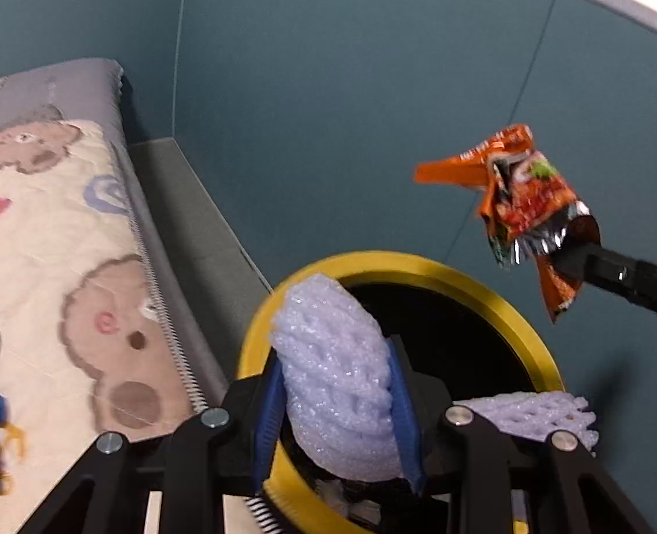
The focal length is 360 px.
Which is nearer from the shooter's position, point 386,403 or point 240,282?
point 386,403

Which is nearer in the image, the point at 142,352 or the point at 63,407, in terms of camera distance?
the point at 63,407

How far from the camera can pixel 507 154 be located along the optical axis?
0.182 metres

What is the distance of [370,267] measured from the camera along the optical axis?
12.68 inches

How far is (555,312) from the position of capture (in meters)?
0.158

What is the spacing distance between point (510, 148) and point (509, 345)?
0.648 ft

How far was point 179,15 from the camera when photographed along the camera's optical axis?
1.156 meters

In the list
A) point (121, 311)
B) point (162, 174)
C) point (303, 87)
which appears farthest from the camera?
point (162, 174)

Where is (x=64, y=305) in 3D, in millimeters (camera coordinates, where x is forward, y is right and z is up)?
(242, -226, -34)

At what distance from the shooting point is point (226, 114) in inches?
37.88

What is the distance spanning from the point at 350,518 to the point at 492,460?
1.238ft

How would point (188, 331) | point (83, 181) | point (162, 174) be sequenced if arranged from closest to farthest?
point (188, 331) → point (83, 181) → point (162, 174)

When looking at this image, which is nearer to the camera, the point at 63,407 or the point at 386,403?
the point at 386,403

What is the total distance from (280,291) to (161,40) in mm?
1526

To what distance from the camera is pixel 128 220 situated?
35.7 centimetres

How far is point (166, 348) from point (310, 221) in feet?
1.703

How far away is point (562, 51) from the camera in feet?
0.851

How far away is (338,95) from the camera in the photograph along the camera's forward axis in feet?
1.841

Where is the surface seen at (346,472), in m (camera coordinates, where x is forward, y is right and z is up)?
(0.098, 0.005, -0.064)

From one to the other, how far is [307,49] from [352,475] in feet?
2.255

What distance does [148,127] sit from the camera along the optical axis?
144.6 cm

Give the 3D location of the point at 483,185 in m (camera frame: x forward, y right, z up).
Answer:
(0.201, 0.095, 0.050)

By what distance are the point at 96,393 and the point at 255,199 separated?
779 mm
